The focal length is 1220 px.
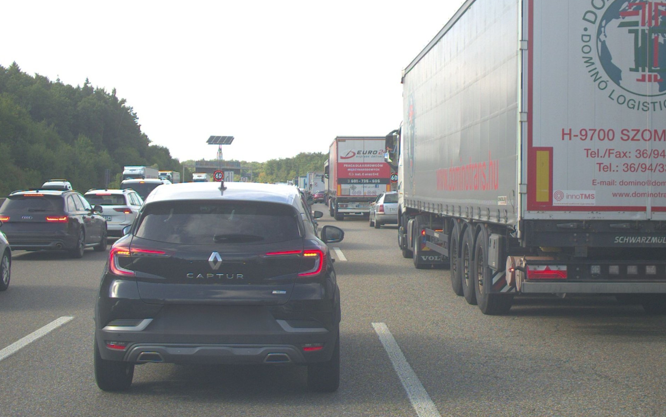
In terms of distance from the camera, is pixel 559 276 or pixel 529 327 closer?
pixel 559 276

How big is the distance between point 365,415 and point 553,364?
3.42 meters

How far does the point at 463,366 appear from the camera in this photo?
10.6 metres

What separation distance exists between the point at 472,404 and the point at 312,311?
1356mm

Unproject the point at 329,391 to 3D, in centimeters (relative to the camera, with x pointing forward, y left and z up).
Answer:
(860, 3, -129)

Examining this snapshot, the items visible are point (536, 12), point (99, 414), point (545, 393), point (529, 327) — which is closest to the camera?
point (99, 414)

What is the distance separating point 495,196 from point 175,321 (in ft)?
21.0

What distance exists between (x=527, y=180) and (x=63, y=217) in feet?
49.8

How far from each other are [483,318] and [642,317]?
194cm

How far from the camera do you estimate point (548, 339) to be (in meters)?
12.4

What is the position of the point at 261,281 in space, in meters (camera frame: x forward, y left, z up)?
(8.38, 0.49, -0.50)

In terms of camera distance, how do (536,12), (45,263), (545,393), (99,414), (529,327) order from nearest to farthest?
(99,414) < (545,393) < (536,12) < (529,327) < (45,263)

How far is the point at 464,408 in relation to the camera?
28.2 feet

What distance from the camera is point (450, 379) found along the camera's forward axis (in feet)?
32.5

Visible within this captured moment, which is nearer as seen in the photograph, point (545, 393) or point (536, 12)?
point (545, 393)

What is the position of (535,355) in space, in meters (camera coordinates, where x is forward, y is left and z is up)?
(11.42, -1.90, -1.37)

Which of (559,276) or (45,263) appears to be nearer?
(559,276)

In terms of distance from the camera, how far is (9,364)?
10.5 meters

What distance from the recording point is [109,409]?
330 inches

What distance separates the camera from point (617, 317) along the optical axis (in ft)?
48.4

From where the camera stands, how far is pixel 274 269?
841cm

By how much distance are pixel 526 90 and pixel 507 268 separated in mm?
2477

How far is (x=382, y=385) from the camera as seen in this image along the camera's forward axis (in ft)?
30.9
